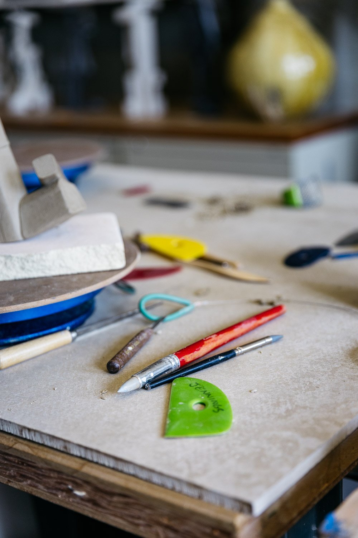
The blue handled paintbrush at [213, 360] is approximately 0.008 m in width.
